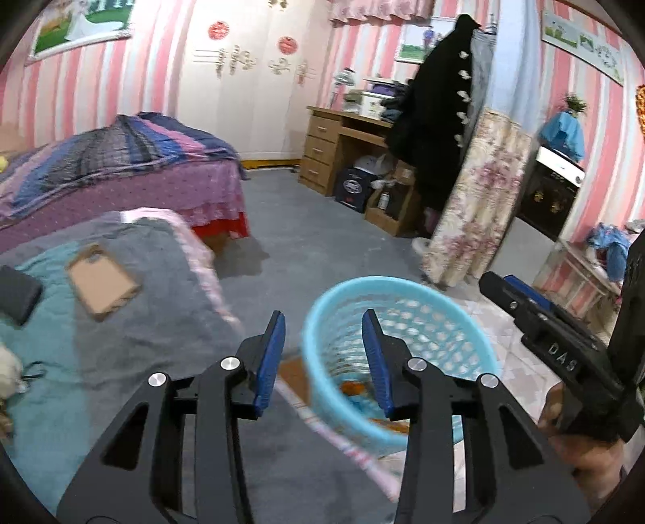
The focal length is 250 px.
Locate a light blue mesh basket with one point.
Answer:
[443,315]

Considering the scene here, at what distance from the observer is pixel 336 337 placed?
14.27 inches

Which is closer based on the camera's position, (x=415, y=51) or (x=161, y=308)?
(x=161, y=308)

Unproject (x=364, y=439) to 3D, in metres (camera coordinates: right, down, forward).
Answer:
(0.037, 0.160, 0.173)

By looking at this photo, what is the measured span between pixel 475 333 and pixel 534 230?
1407 millimetres

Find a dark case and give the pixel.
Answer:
(18, 292)

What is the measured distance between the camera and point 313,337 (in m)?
0.241

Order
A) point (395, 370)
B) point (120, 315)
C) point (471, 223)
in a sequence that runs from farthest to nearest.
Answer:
1. point (471, 223)
2. point (120, 315)
3. point (395, 370)

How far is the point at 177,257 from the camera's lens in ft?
0.969

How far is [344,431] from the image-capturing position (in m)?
0.185

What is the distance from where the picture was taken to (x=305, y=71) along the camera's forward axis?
83.58 inches

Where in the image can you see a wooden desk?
(342, 149)

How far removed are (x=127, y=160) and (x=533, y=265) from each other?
2.159 m

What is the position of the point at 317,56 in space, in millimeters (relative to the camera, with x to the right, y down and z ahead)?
(-53, -2194, 2086)

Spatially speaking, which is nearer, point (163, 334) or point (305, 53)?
point (163, 334)

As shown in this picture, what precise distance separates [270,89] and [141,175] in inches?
76.53

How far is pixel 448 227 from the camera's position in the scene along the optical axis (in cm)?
109.0

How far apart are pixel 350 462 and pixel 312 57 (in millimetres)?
3010

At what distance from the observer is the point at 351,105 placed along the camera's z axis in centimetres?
199.6

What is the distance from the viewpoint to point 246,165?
2.341 m
